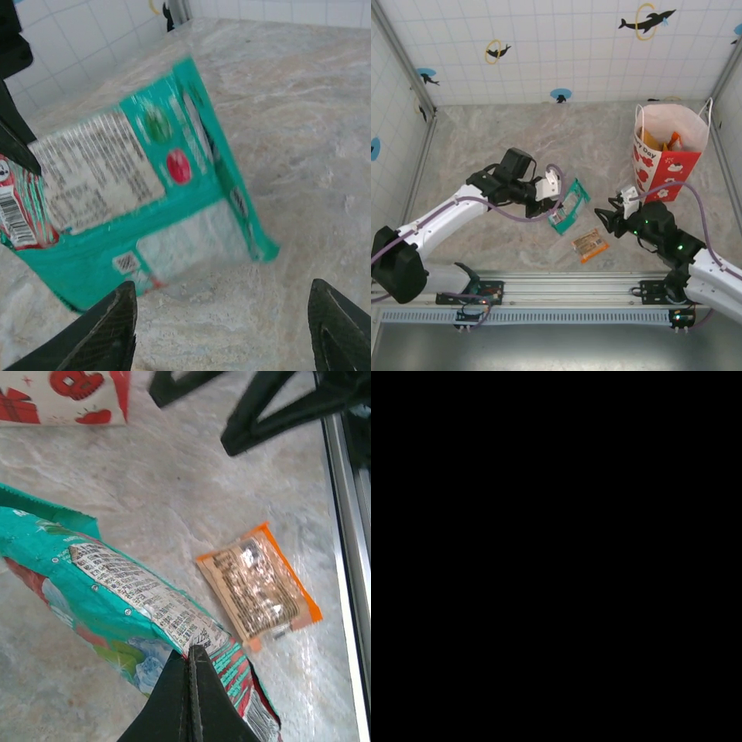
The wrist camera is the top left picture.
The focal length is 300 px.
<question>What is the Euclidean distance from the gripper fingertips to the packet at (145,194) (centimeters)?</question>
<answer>7.5 centimetres.</answer>
